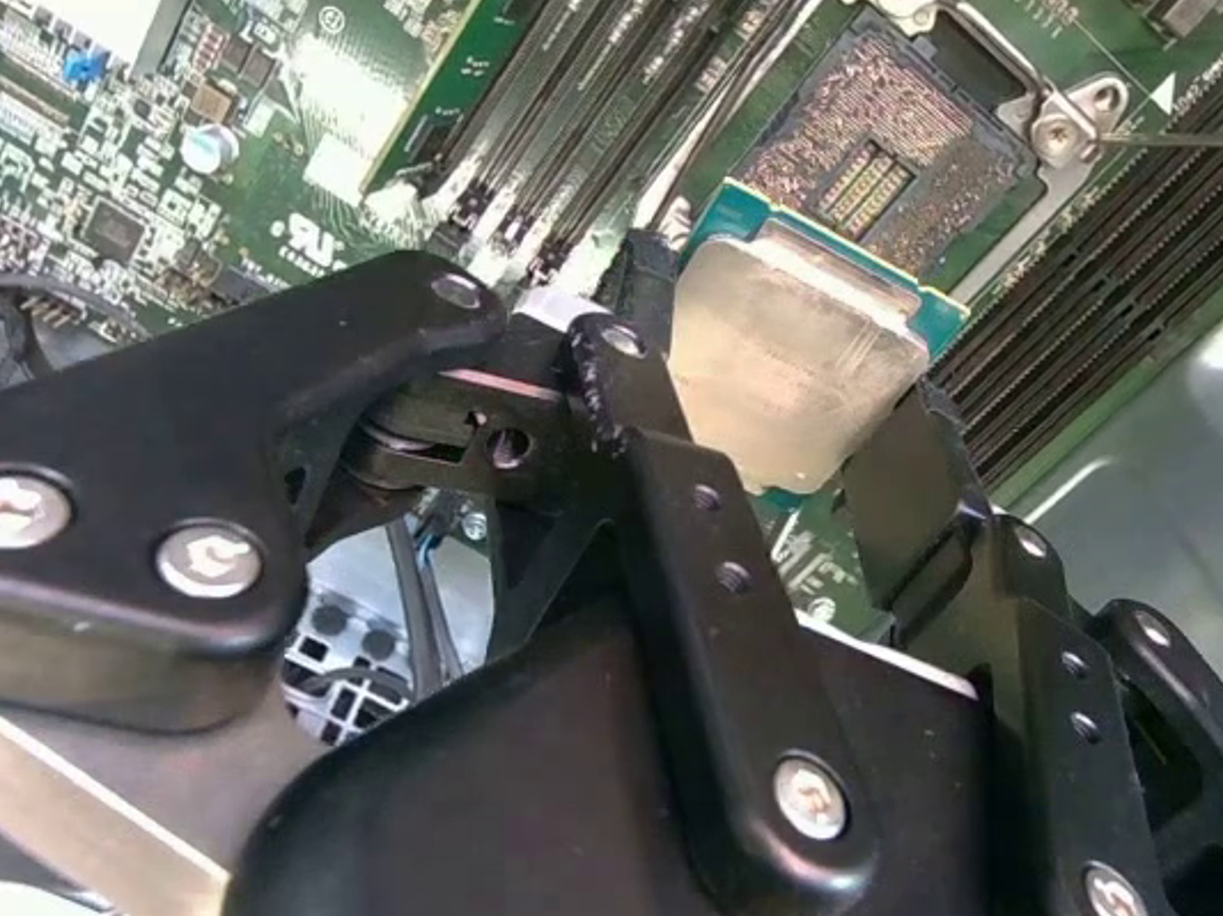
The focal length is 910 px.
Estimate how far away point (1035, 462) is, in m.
0.239
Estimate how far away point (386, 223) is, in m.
0.209
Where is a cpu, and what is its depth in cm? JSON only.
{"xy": [797, 347], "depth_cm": 14.2}
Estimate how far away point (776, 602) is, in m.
0.078
